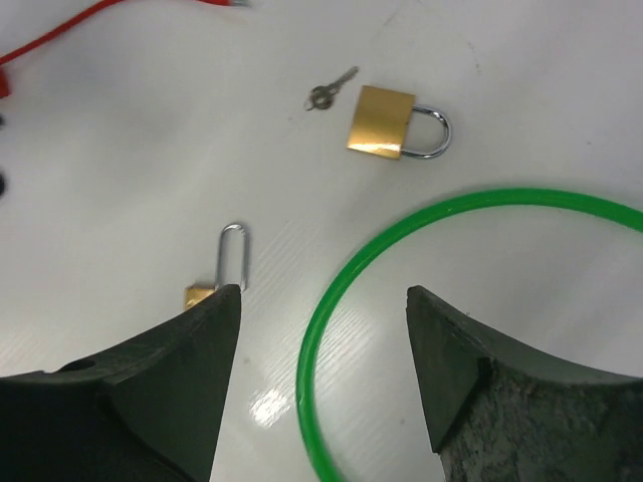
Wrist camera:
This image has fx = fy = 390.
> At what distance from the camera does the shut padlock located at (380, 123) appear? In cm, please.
28.1 cm
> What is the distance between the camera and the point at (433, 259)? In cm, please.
28.9 cm
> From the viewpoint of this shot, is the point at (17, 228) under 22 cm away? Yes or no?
no
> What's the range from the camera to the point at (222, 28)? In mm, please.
318 mm
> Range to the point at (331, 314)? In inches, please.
11.7 in
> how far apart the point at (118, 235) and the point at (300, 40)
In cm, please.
22.1 cm
